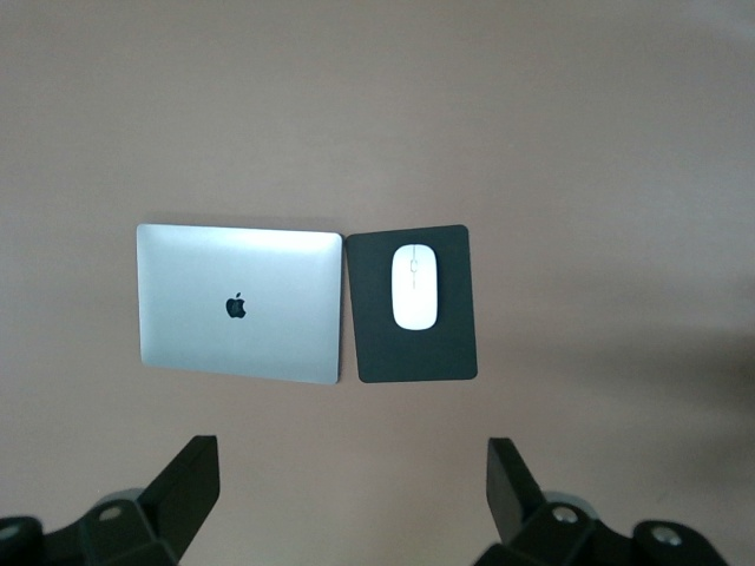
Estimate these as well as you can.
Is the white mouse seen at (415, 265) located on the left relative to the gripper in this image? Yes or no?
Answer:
No.
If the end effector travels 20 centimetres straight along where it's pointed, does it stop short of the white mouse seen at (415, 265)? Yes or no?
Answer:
Yes.
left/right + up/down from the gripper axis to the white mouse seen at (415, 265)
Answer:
5.4 centimetres to the right, 5.3 centimetres up.
